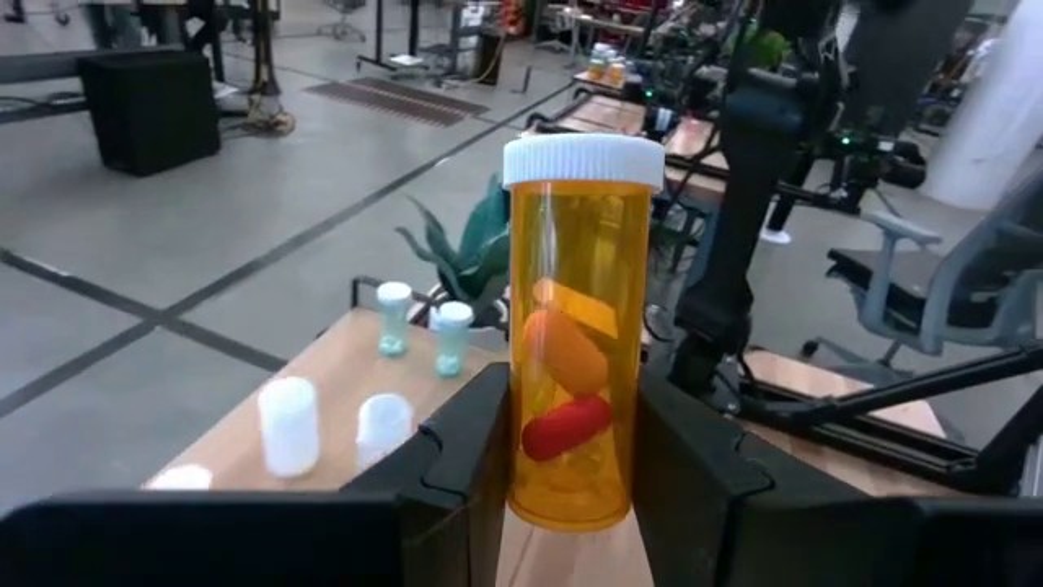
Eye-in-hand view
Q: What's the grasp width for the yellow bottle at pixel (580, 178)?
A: About 0.022 metres.
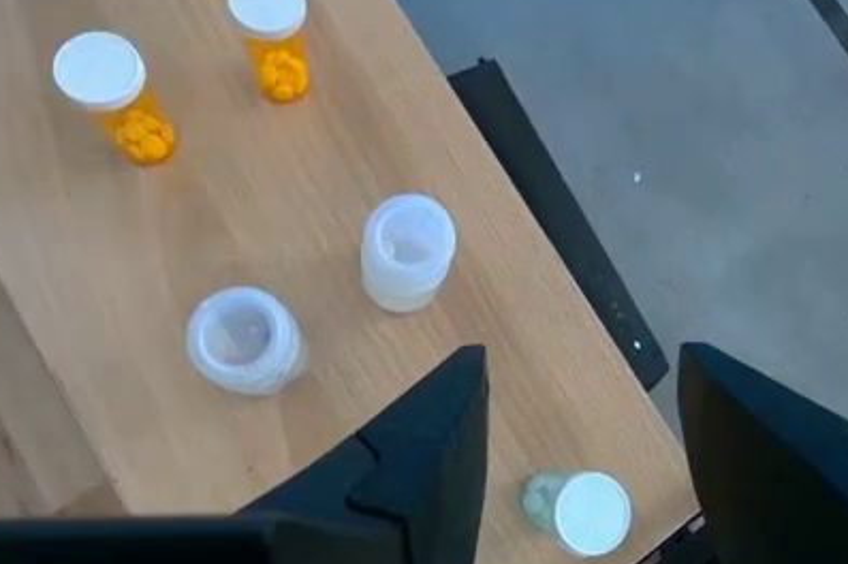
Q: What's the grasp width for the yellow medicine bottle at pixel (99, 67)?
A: About 0.024 metres.
